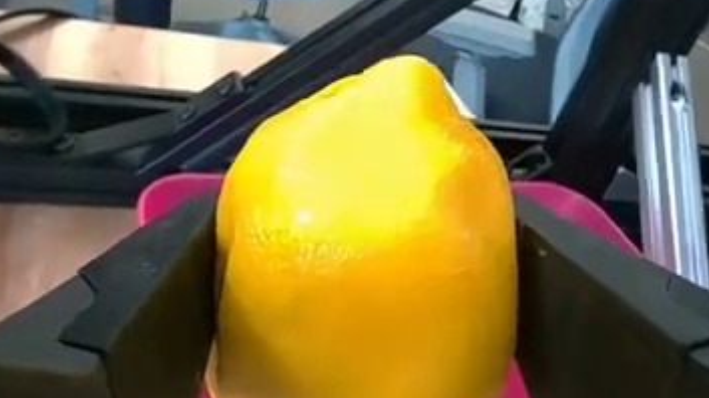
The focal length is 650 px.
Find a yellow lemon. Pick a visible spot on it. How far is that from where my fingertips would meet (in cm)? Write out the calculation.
Where the fingertips would meet: at (363, 226), depth ≈ 11.0 cm
Yellow lemon: at (368, 274), depth ≈ 8.0 cm
Ahead = object depth − fingertip depth = 8.0 − 11.0 = -3.0 cm
Right of the fingertips ≈ -0.2 cm
Down from the fingertips ≈ 0.1 cm
Straight-line distance = √(ahead² + right² + down²) = √((-3.0)² + (-0.2)² + 0.1²) = 3.0 cm
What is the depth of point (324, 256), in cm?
8.0
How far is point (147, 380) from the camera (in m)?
0.069
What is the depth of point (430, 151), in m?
0.087
